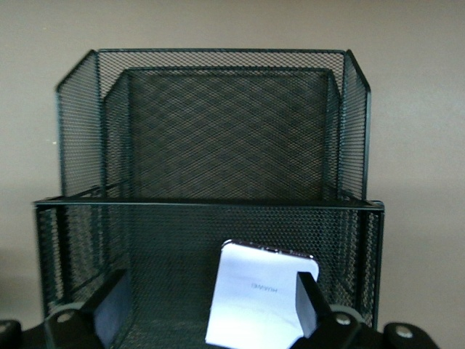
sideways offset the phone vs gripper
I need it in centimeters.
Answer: 2.5 cm right
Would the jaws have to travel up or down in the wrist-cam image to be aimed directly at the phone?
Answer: down
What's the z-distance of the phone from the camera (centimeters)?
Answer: about 21.3 cm
